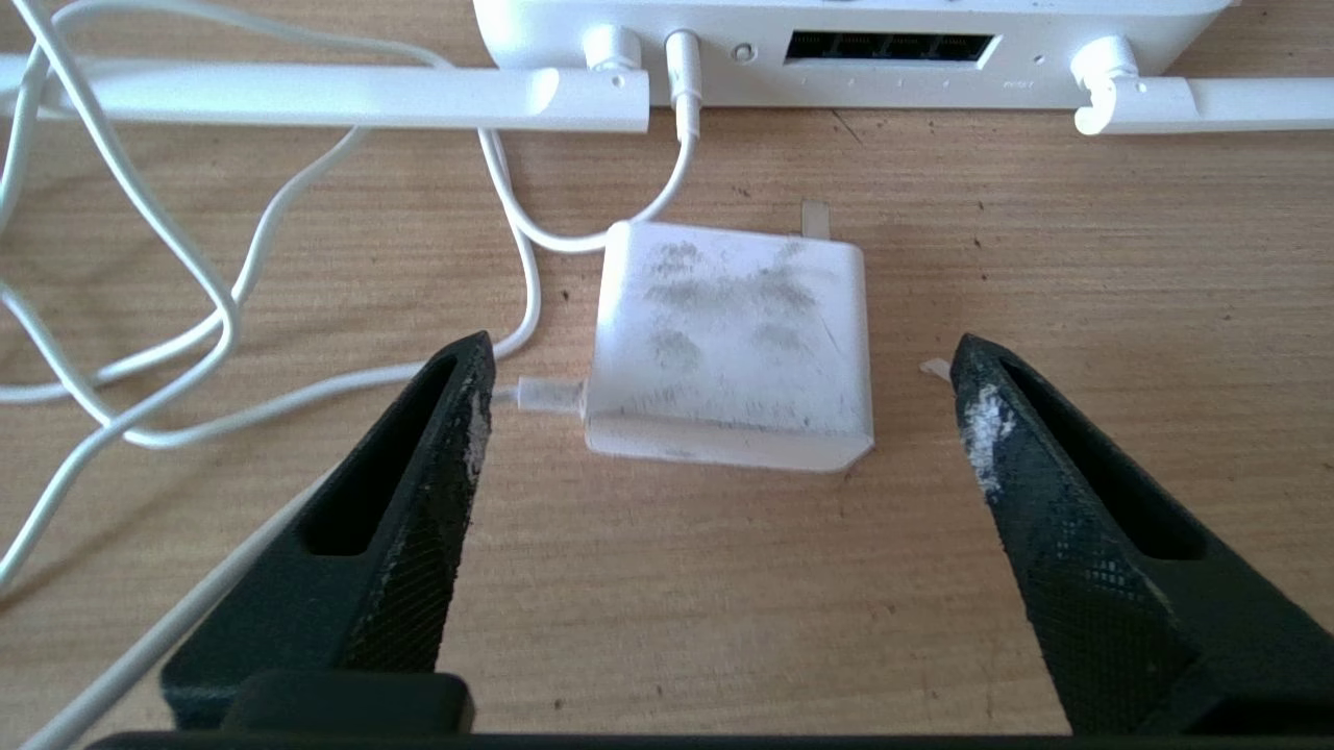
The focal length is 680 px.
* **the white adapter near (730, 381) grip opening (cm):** 5.4
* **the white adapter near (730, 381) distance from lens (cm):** 13.2
